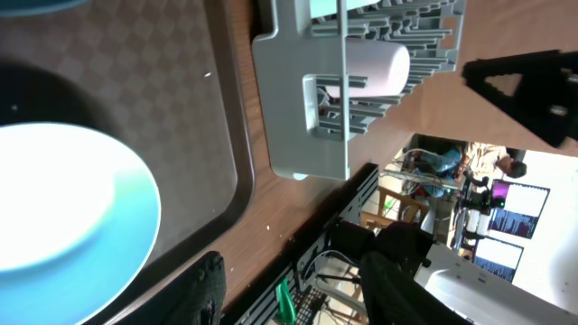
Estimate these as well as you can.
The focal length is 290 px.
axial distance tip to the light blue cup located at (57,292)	5.6 cm
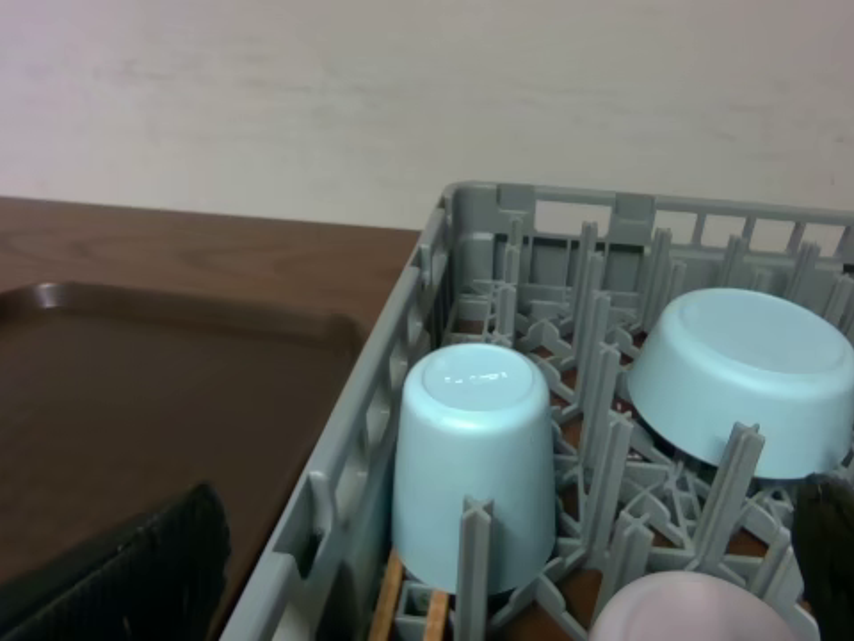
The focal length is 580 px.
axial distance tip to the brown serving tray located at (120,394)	23.8 cm
